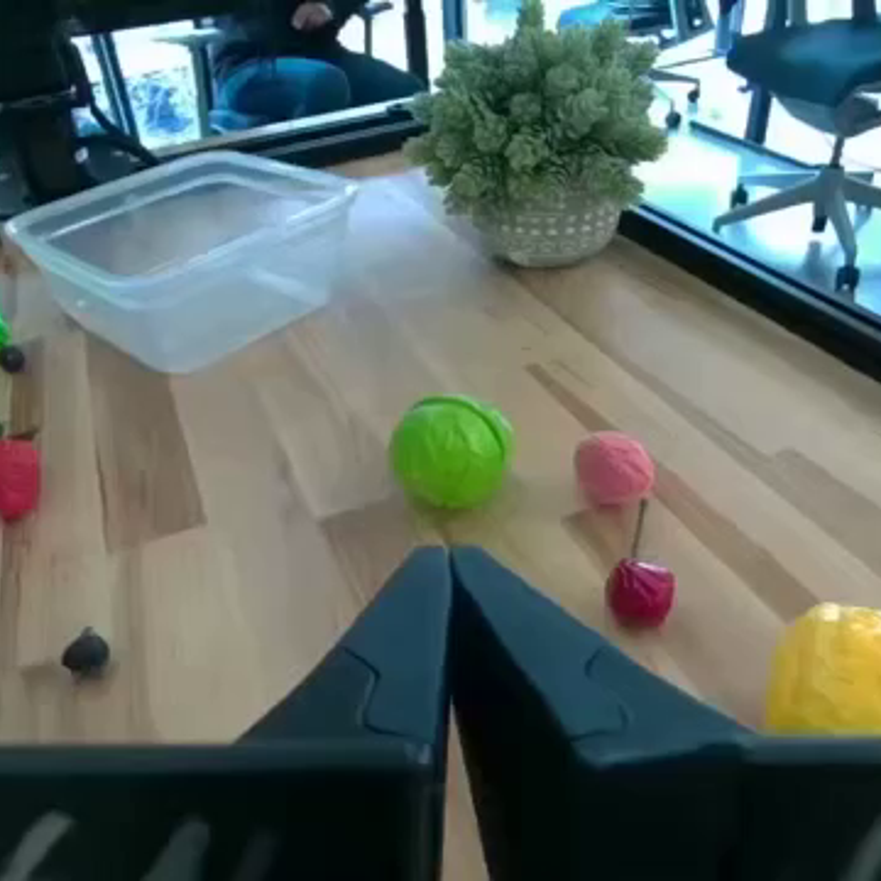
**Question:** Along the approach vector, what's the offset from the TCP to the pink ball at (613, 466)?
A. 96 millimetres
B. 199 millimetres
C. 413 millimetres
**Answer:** B

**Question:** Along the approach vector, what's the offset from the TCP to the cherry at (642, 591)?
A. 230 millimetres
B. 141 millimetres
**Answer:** B

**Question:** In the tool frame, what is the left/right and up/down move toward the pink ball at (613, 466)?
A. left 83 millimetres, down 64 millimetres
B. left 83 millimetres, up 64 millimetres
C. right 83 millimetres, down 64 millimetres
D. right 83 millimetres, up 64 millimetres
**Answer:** C

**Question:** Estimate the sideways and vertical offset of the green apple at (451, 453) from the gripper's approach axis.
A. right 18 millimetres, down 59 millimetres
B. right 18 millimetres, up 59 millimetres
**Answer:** A

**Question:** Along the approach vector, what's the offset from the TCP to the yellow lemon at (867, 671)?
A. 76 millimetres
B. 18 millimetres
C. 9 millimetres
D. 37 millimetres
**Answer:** A

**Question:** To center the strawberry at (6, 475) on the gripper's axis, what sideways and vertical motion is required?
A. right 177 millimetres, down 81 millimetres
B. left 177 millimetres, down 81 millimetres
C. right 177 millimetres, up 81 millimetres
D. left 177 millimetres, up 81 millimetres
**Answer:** B

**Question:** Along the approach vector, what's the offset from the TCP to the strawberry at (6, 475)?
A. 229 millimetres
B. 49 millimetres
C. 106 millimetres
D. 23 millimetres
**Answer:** A

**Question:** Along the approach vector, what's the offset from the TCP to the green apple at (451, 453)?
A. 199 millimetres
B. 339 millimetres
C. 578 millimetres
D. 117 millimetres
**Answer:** A

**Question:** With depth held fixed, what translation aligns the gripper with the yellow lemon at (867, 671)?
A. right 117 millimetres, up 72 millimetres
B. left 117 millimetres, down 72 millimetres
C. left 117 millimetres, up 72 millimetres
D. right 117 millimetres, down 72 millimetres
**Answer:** D

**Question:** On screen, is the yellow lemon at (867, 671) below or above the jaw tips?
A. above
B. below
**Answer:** B

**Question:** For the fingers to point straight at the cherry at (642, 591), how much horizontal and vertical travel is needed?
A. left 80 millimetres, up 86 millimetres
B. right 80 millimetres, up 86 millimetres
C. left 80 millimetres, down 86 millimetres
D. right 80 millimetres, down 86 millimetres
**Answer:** D

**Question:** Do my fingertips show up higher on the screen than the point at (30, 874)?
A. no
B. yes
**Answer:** B

